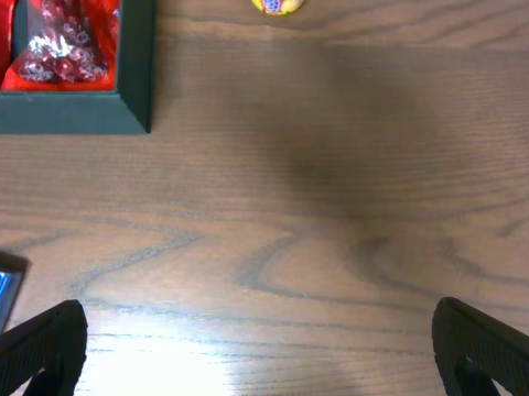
(1) Is the red pouch located at x=65, y=62 higher or lower than the gripper's aim point in the wrist camera, and by what distance?
Solution: 5.2cm up
(2) Should the TCP slide left or right to align with the red pouch located at x=65, y=62?
Solution: left
(3) Determine the axial distance between the fingertips and the red pouch located at x=65, y=62.
Solution: 22.1cm
